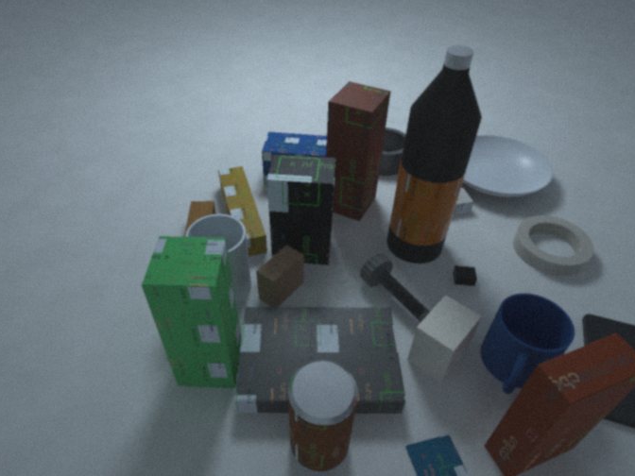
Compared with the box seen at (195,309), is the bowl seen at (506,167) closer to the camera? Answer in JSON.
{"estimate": false}

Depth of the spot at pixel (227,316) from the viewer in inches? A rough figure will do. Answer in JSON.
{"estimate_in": 20}

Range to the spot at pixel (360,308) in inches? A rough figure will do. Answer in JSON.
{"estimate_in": 25}

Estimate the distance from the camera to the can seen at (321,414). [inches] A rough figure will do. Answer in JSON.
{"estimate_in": 17}

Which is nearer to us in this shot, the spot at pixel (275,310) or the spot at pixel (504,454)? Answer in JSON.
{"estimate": "spot at pixel (504,454)"}

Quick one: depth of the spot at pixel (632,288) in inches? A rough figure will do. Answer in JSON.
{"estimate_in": 28}

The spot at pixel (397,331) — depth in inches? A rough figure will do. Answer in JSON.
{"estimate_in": 25}

